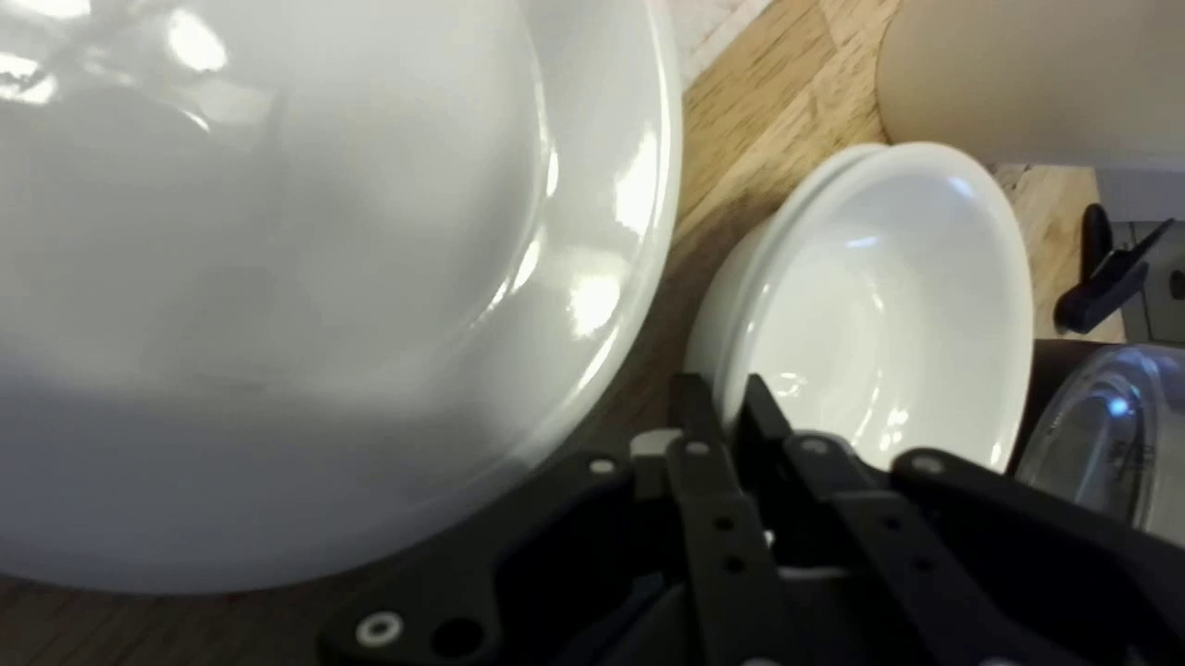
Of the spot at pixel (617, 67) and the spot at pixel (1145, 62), the spot at pixel (617, 67) is lower.
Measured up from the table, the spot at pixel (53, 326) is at 0.016 m.
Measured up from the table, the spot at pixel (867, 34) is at 0.000 m.
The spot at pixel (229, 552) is 0.026 m above the table.
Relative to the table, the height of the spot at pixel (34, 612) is 0.000 m.
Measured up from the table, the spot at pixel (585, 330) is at 0.024 m.
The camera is 0.152 m above the table.
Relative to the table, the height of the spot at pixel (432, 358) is 0.016 m.
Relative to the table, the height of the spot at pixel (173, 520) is 0.023 m.
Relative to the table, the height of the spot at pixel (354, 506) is 0.024 m.
